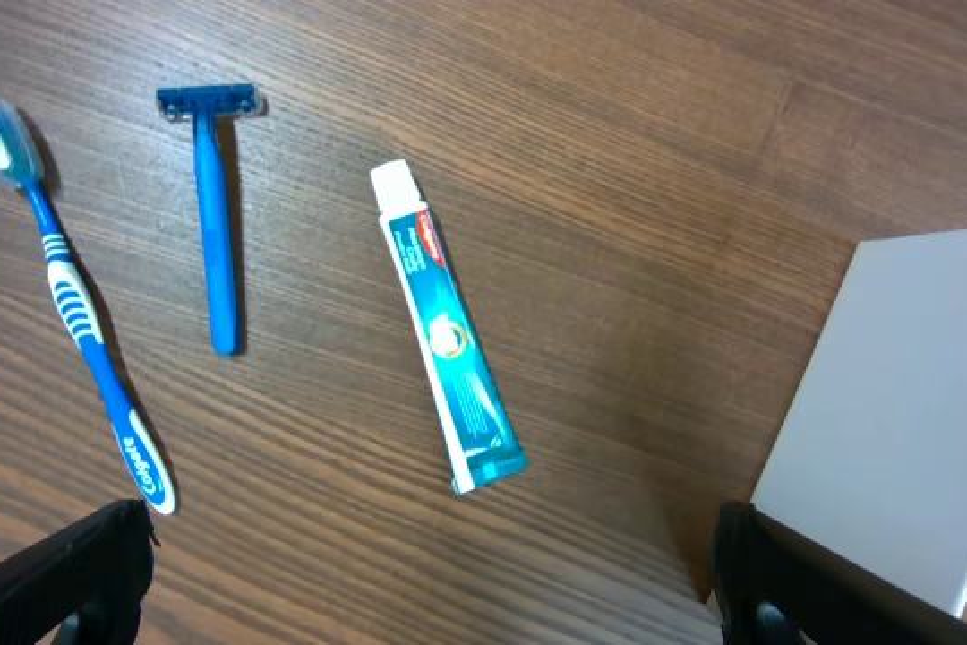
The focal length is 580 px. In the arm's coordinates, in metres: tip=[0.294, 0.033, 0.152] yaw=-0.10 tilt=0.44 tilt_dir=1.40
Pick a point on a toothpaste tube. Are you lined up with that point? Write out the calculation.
Toothpaste tube: at (487, 455)
Spot straight below the gripper: (419, 392)
Error right in the picture ≈ 0.030 m
Error up in the picture ≈ -0.027 m
Picture right, in the arm's axes = (cos(yaw), sin(yaw)) = (cos(-0.10), sin(-0.10)) = (0.995, -0.100)
Picture up, in the arm's axes = (-sin(yaw), cos(yaw)) = (0.100, 0.995)
Move = error right × picture right + error up × picture up = 0.030 × (0.995, -0.100) + (-0.027) × (0.100, 0.995) = (0.027, -0.030) m
Target = tip + move = (0.294, 0.033) + (0.027, -0.030) = (0.321, 0.003) m
Length of the move = √(0.027² + (-0.030)²) = 0.040 m
Lined up (within 0.02 m)? 0.040 ≥ 0.02, so no
